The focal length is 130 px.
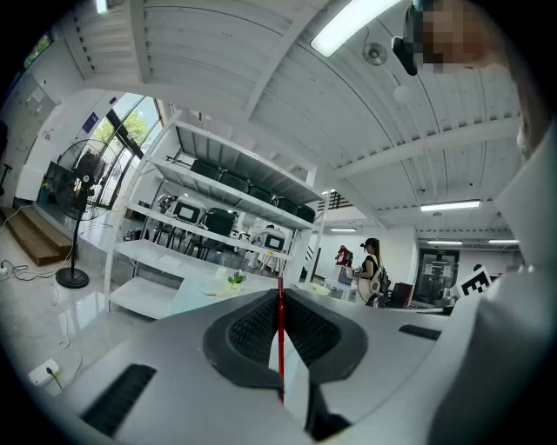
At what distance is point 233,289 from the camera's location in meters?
0.886

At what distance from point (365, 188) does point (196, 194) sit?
11.097ft

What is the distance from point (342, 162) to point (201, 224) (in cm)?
257.4

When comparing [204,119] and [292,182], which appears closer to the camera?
[292,182]

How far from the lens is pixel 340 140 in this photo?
5.995ft

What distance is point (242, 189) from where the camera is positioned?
1274 millimetres

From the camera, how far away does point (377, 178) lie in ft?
7.518

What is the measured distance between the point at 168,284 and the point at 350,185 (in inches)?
151.18

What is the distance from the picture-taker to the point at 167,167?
2.853 feet

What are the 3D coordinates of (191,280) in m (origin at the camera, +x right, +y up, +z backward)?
(-0.647, -0.425, -0.827)

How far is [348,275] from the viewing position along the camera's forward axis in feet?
7.409

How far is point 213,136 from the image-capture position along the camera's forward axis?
3.448 feet

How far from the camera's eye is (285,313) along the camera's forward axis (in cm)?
9.7

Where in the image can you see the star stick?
[281, 340]

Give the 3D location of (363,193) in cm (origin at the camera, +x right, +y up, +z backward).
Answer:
(214.0, 76.5, -296.7)

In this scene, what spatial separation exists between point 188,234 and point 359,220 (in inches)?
201.90

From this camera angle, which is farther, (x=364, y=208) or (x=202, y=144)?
(x=364, y=208)

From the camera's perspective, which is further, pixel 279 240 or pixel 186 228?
pixel 279 240
